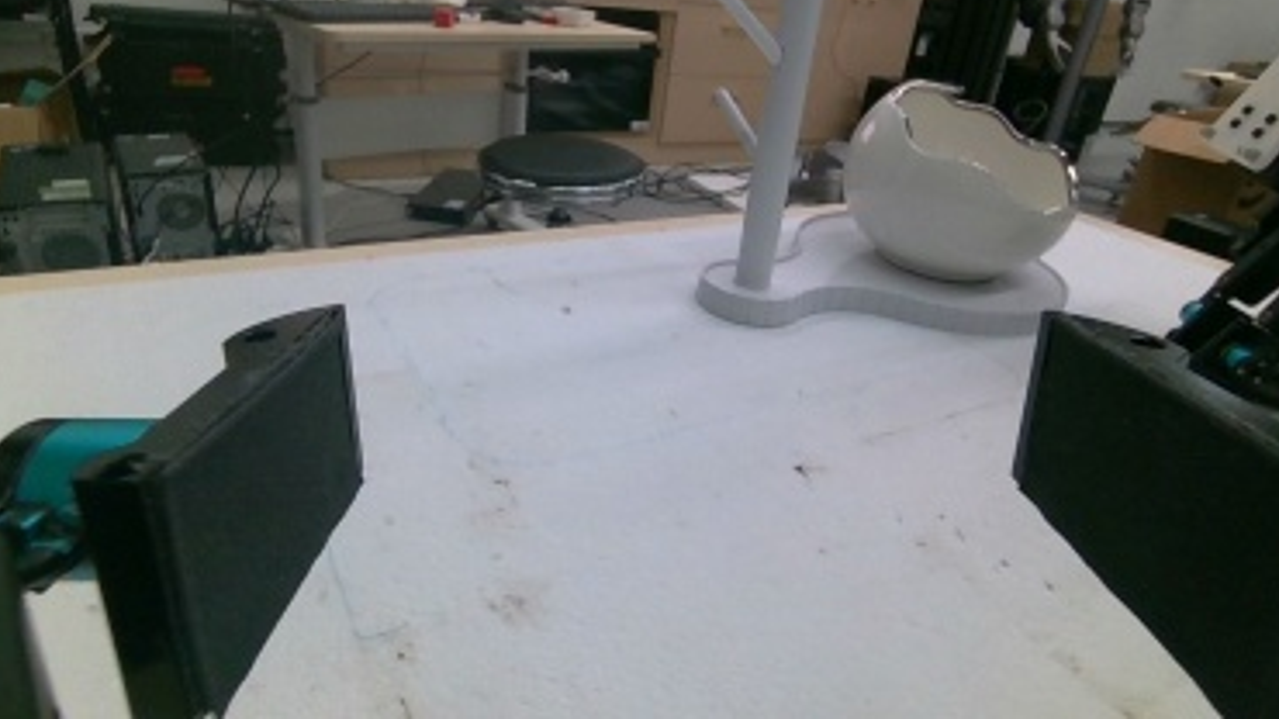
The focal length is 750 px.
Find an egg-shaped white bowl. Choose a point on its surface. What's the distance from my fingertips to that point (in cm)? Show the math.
Where the fingertips would meet: pixel (675, 354), depth ≈ 11.4 cm
Egg-shaped white bowl: pixel (959, 191), depth ≈ 40.8 cm
Ahead = object depth − fingertip depth = 40.8 − 11.4 = 29.4 cm
Right of the fingertips ≈ 18.0 cm
Down from the fingertips ≈ -6.9 cm
Straight-line distance = √(ahead² + right² + down²) = √(29.4² + 18.0² + (-6.9)²) = 35.2 cm
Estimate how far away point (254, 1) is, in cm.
159.8
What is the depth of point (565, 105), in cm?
298.6
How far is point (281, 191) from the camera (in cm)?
240.2
